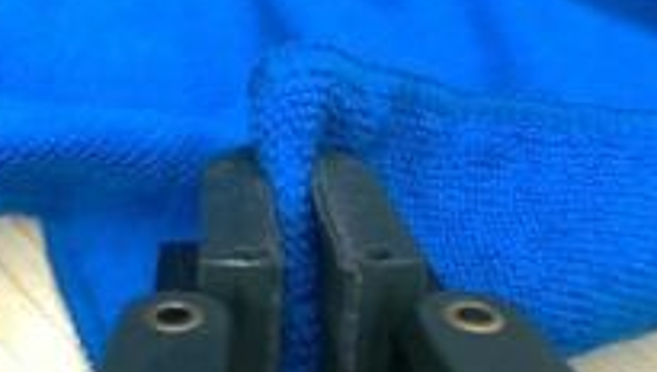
Prompt: how far the surface at (386, 139) from the surface at (443, 312)
Answer in cm. Just the number.
Response: 5.5

Prompt: Guess how far the surface at (370, 68) is from the lens. Answer in cm. Just the number.
Response: 12.0

Prompt: Which of the surface at (443, 312) and the surface at (604, 197) is the camera farther from?
Response: surface at (604, 197)

Prompt: Give me the range from the camera to the surface at (46, 24). Answer in cm. Just the number.
Response: 16.4

